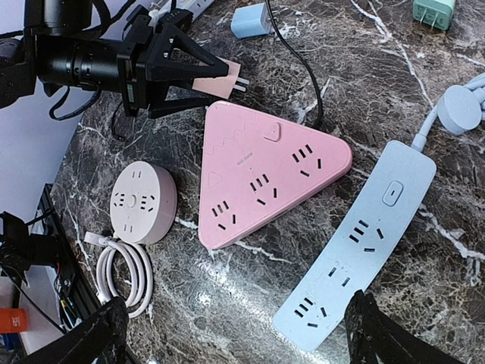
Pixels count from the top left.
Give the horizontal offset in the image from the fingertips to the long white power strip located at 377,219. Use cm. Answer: right: 10.0
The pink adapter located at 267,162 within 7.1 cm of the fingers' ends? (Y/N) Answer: N.
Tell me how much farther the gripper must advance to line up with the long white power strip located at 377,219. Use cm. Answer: 7.5
